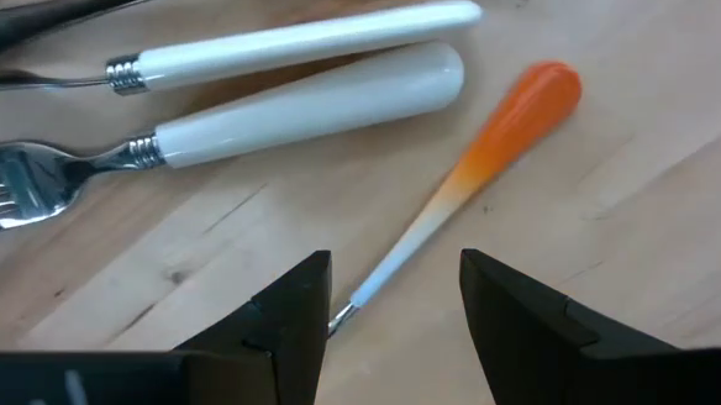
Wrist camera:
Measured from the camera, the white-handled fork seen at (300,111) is four inches away.
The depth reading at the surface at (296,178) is five inches.
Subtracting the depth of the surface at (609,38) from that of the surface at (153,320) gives one inch.
